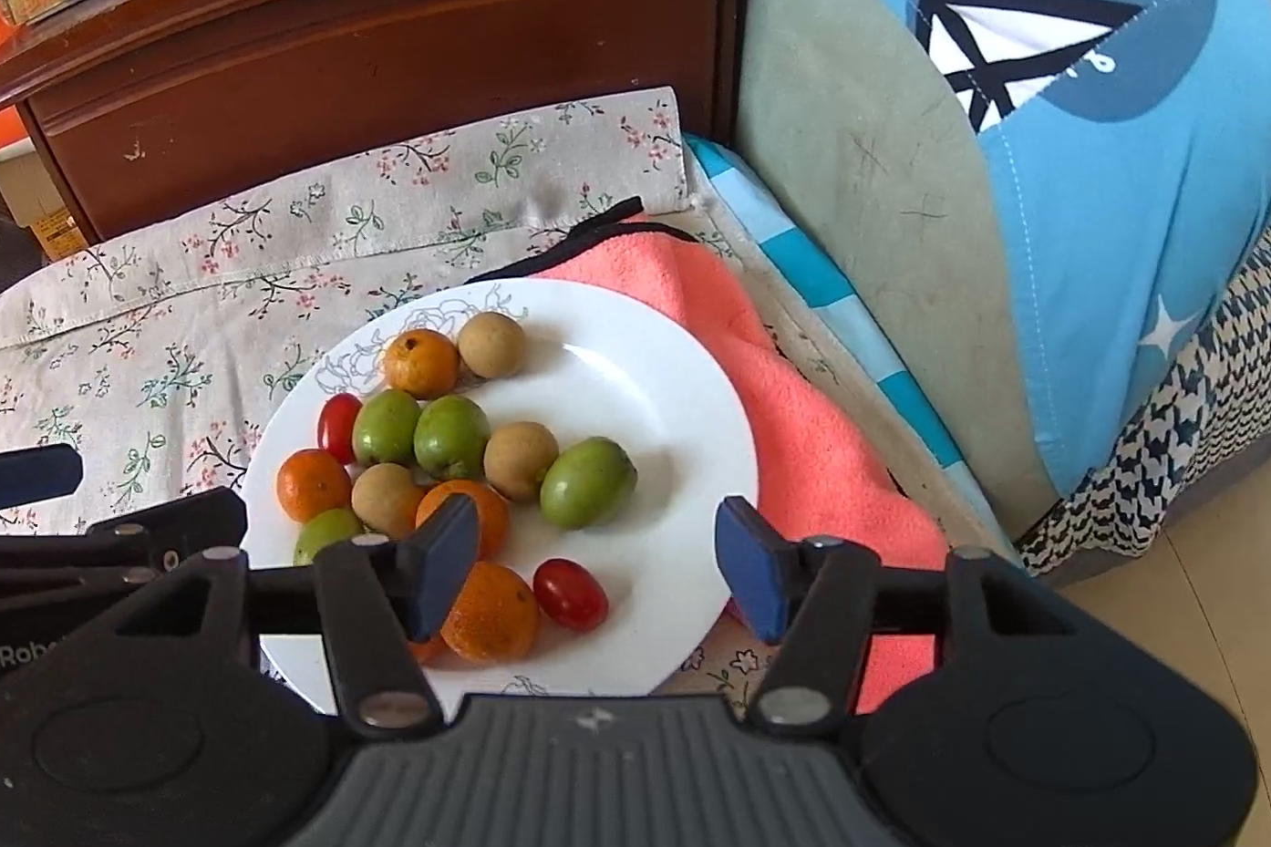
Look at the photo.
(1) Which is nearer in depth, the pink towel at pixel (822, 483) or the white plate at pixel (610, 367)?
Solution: the pink towel
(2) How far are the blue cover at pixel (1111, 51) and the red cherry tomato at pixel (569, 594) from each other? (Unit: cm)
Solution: approx. 24.1 cm
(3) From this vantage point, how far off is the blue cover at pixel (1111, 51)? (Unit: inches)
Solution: approx. 5.7 in
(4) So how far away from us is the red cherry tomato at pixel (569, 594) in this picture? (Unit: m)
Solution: approx. 0.204 m
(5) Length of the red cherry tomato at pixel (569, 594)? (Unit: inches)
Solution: approx. 1.1 in
